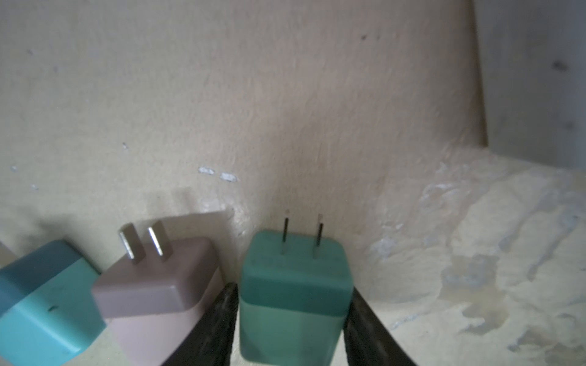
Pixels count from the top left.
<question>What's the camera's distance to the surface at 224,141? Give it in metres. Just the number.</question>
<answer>0.085</answer>
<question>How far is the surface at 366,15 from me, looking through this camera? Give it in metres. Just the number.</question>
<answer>0.070</answer>
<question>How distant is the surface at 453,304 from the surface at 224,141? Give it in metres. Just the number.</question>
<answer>0.132</answer>
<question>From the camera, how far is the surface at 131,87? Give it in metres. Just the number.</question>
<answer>0.080</answer>
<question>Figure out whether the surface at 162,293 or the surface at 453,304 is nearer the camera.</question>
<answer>surface at 162,293</answer>
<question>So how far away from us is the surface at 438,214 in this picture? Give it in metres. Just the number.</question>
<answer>0.089</answer>
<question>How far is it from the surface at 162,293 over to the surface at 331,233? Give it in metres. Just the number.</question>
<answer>0.071</answer>
